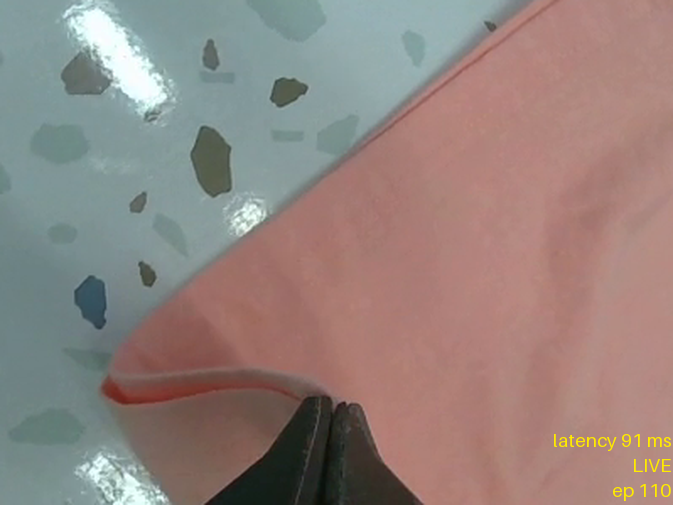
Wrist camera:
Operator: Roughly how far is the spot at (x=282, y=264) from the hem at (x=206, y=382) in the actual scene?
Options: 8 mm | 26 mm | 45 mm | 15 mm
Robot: 45 mm
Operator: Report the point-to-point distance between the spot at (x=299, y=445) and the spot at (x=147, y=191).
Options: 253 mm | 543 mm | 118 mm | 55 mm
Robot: 118 mm
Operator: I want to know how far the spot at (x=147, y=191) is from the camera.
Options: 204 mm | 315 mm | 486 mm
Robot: 204 mm
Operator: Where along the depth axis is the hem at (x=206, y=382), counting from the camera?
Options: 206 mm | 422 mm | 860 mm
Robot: 206 mm
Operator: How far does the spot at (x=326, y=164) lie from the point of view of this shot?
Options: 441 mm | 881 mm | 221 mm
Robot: 221 mm
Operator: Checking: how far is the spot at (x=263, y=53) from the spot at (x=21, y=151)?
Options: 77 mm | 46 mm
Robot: 77 mm
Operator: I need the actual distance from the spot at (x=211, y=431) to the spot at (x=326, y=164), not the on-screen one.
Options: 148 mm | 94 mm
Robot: 94 mm
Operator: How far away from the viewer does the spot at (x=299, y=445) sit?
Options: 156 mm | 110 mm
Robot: 110 mm
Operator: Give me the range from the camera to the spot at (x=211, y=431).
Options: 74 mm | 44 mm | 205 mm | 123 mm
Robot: 205 mm
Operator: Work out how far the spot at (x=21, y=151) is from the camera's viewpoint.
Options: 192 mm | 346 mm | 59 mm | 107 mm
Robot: 192 mm
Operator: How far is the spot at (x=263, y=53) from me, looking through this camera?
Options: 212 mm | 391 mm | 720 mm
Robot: 212 mm
